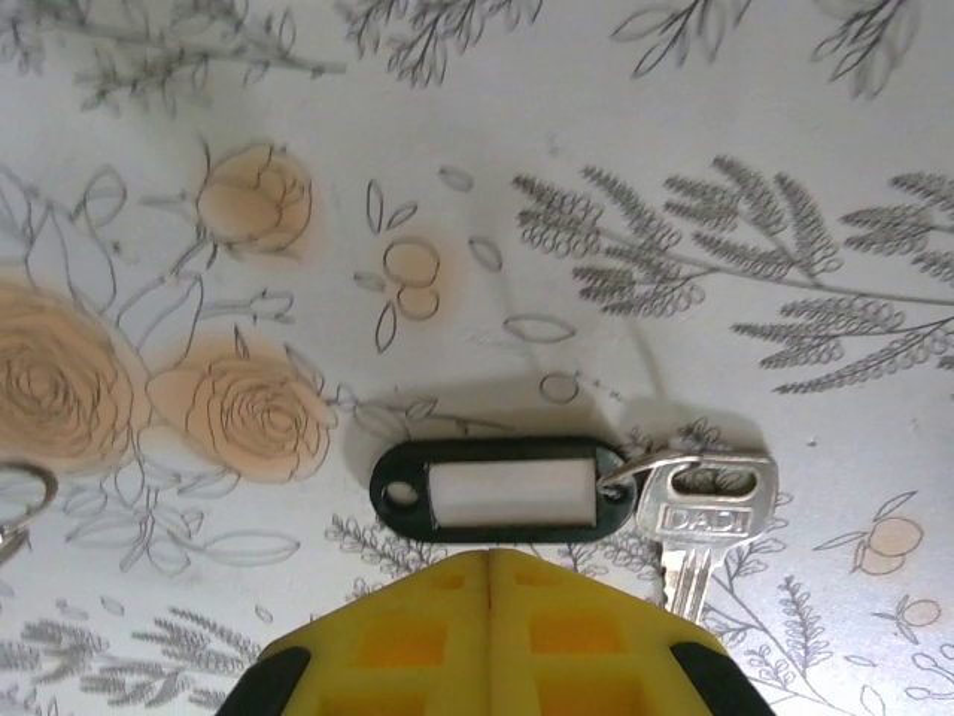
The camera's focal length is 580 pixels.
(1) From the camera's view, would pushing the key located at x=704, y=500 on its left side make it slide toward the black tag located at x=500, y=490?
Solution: no
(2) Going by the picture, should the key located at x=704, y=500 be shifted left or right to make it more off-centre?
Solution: right
